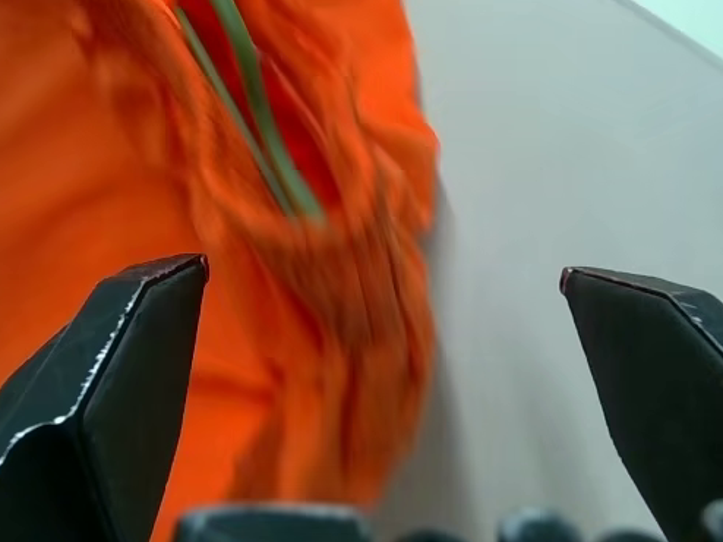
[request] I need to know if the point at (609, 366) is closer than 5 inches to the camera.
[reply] Yes.
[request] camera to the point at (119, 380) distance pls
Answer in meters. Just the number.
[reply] 0.064
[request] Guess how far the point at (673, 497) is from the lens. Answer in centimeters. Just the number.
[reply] 7.6
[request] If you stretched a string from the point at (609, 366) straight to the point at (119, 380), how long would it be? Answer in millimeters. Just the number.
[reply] 70
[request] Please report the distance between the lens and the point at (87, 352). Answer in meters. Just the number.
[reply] 0.064
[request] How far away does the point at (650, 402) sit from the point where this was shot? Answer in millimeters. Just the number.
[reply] 80
